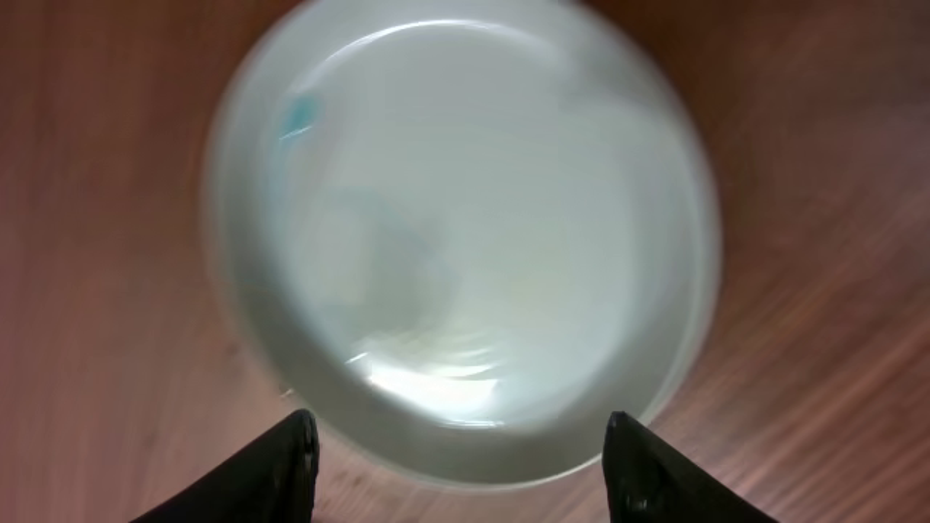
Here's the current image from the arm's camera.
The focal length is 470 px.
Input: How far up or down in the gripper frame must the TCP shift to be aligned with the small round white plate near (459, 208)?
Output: 0.014 metres up
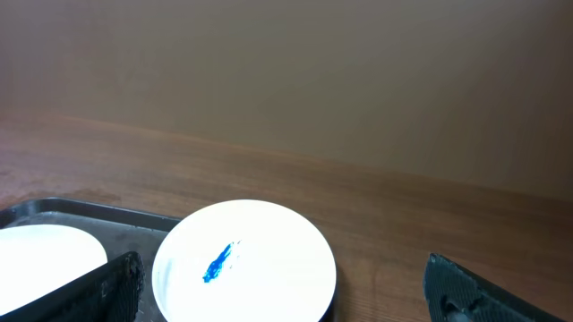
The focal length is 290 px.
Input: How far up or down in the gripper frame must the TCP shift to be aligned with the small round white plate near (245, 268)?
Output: 0.165 metres down
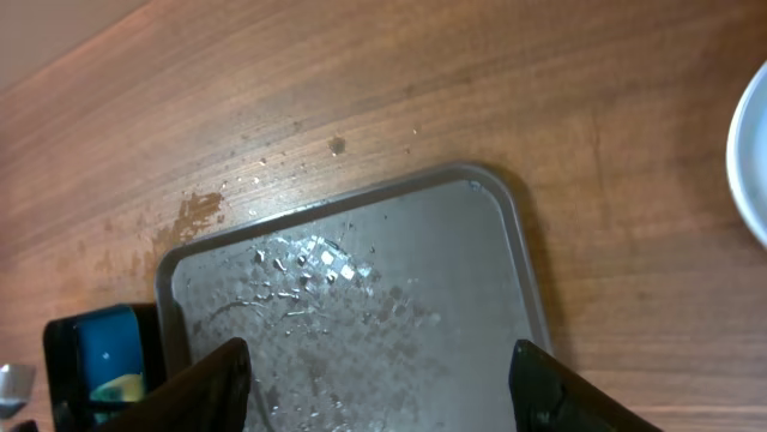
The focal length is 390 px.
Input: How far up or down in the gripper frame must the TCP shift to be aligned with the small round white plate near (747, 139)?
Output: 0.014 metres up
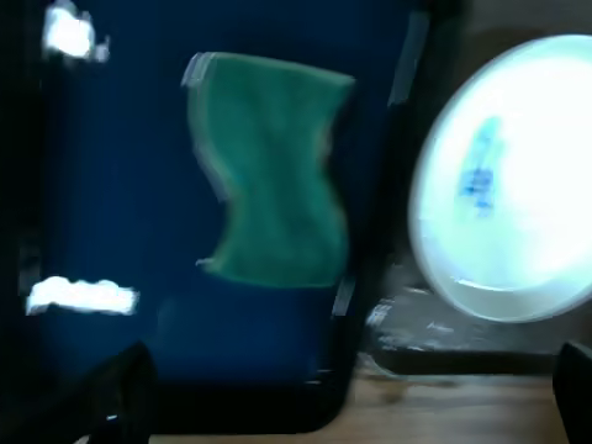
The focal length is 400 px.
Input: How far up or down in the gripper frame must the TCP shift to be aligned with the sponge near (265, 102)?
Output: 0.041 metres up
